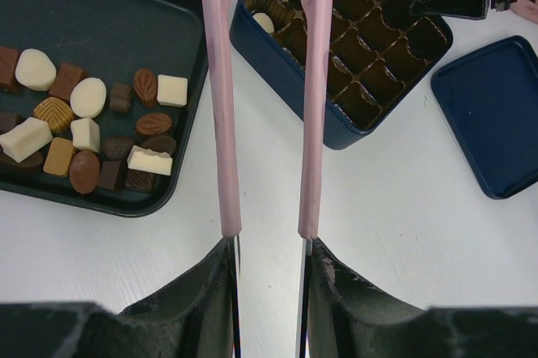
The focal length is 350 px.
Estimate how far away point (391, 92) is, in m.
0.367
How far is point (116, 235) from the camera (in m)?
0.316
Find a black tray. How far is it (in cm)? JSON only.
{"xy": [114, 36], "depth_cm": 34.0}
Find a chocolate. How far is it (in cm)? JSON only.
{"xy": [2, 80], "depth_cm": 29.5}
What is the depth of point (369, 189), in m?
0.395
